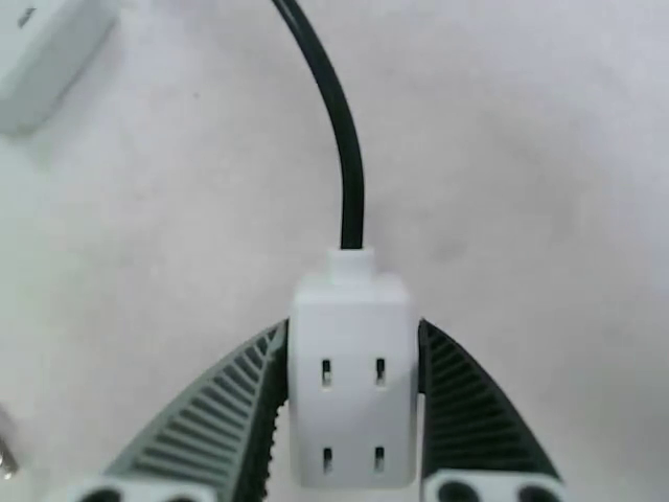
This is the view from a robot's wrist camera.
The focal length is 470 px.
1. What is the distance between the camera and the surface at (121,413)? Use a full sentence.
The surface at (121,413) lies at roughly 0.171 m from the camera.
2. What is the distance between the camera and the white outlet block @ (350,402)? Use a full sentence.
The white outlet block @ (350,402) lies at roughly 0.110 m from the camera.
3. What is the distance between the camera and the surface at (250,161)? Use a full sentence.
The surface at (250,161) lies at roughly 0.152 m from the camera.
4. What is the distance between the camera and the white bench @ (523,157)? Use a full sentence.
The white bench @ (523,157) lies at roughly 0.138 m from the camera.
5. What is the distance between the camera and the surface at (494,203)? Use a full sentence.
The surface at (494,203) lies at roughly 0.141 m from the camera.
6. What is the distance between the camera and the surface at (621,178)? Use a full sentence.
The surface at (621,178) lies at roughly 0.134 m from the camera.
